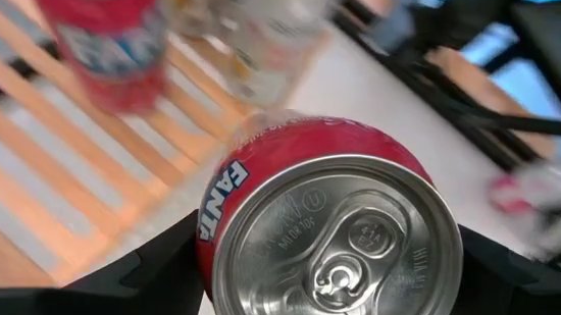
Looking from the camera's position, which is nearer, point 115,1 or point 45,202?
point 115,1

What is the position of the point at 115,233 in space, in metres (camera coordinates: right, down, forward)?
(-0.116, 0.054, 0.227)

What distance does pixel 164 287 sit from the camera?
6.4 centimetres

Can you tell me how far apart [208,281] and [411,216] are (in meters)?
0.05

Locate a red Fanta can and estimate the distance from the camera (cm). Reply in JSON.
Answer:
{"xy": [325, 228], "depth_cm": 7.4}

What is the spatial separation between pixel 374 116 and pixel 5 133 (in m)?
0.49

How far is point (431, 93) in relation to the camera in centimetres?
60.3

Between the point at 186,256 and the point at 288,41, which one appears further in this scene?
the point at 288,41

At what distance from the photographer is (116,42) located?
0.18m

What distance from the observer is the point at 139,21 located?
175 mm

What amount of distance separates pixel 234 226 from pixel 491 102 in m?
0.71

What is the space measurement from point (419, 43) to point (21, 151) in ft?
1.81

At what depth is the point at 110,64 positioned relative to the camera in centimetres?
19.2

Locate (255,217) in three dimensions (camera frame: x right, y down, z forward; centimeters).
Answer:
(-0.6, 1.3, 7.2)

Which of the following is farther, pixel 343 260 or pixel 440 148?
pixel 440 148

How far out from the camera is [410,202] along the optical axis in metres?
0.07

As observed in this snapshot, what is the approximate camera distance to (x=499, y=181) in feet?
1.84

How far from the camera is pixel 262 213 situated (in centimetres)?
7.2
